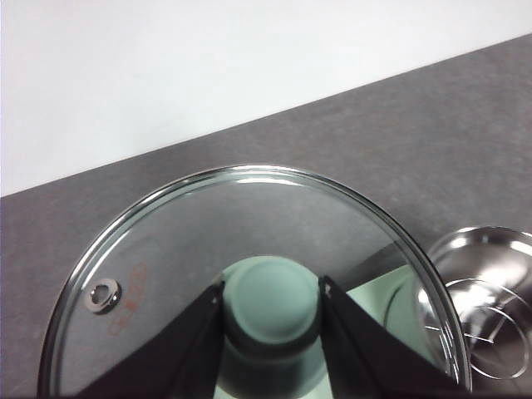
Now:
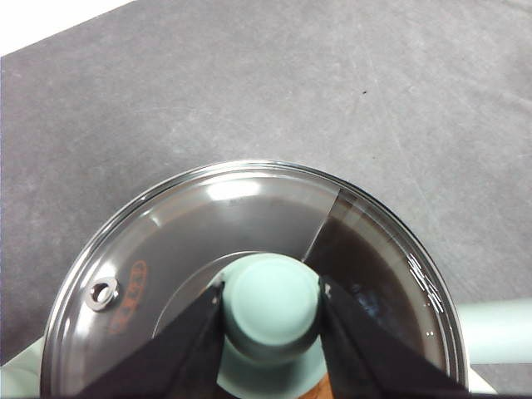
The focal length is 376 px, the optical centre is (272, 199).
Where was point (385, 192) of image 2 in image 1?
out of view
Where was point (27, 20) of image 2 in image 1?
[302, 91]
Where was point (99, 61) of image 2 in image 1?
[341, 126]
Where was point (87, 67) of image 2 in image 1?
[333, 129]
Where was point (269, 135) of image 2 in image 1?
[463, 203]
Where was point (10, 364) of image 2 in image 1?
hidden
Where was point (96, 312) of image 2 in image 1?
moved
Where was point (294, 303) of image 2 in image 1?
moved
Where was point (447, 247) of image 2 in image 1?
out of view
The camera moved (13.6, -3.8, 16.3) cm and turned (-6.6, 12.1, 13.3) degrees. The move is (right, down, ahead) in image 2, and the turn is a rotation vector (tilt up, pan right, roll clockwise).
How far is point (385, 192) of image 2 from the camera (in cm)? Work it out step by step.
Match in image 1: out of view, so can't triangulate
Depth ≈ 36.0 cm
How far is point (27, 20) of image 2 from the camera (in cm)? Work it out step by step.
Match in image 1: (302, 91)
Lens distortion: small
Corrected for the turn = (302, 91) rotated by (6.6, -12.1, -13.3) degrees = (190, 46)
Parallax in x = 190 − 27 = 163 px
Pixels from centre = 190 − 272 = -82 px
Depth = (focal length × move right − pixels from centre × move ahead) / parallax = (376 × 13.6 − (-82) × 16.3) / 163 = (5113.6 − (-1336.6)) / 163 = 6450.2 / 163 = 39.6 cm
